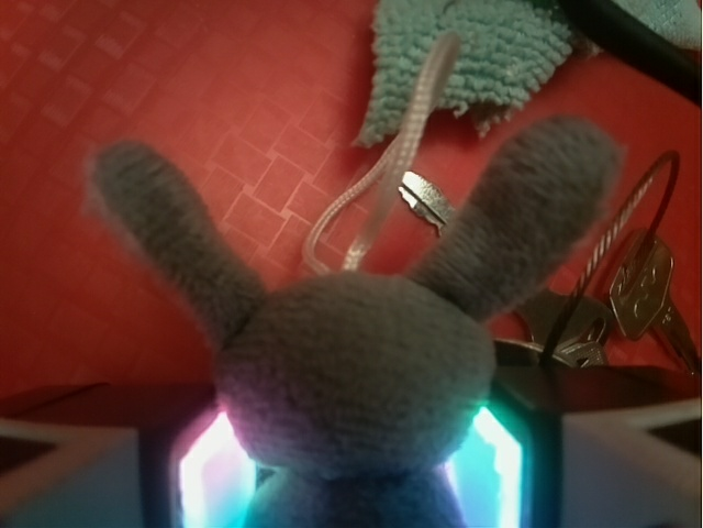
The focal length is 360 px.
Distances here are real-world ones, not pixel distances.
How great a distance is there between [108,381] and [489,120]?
0.087m

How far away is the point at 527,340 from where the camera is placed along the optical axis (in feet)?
0.253

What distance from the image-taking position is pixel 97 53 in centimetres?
6.4

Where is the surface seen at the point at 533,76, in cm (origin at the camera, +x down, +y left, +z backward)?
(-3.5, -3.6, -6.3)

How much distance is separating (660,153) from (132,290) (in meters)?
0.132

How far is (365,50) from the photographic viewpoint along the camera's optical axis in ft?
0.242

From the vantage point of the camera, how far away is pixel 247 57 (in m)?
0.069

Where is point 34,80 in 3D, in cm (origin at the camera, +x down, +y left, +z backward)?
(-3.6, 5.7, -6.2)

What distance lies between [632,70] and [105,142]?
0.423 feet

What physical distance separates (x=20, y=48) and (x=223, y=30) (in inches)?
1.57

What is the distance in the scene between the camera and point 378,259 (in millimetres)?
73

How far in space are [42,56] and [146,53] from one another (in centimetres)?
2.0

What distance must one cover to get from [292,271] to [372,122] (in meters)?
0.030

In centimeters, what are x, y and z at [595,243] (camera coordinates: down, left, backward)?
(-0.6, -6.2, -8.3)

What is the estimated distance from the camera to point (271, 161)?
0.070 meters

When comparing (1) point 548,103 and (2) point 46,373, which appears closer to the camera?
(2) point 46,373

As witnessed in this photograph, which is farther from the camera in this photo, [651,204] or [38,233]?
[651,204]

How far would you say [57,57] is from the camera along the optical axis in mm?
63

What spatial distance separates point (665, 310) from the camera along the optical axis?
0.085 metres

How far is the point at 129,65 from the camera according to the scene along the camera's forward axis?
65 millimetres
